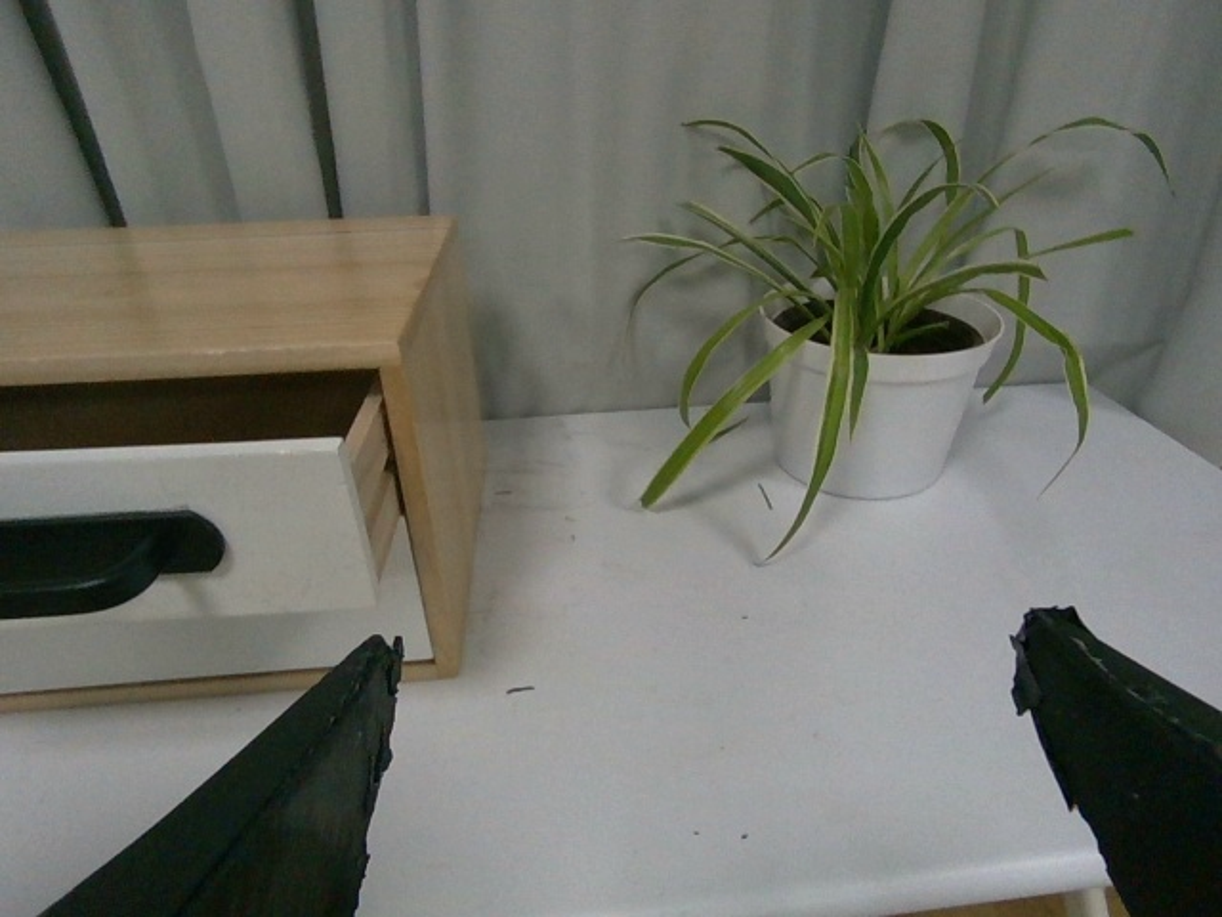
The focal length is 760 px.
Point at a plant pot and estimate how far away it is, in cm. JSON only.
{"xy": [913, 400], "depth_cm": 55.7}
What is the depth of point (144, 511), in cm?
29.3
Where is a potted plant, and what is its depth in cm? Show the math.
Position in the image: (875, 304)
Opposite edges: (899, 123), (903, 493)
Apparent size = √((903 − 899)² + (493 − 123)²) = 370 px
True size ≈ 29.9 cm
Depth = focal length × true size ÷ apparent size = 760 × 29.9 ÷ 370 = 61.4 cm
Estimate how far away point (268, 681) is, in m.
0.44
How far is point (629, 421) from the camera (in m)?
0.75
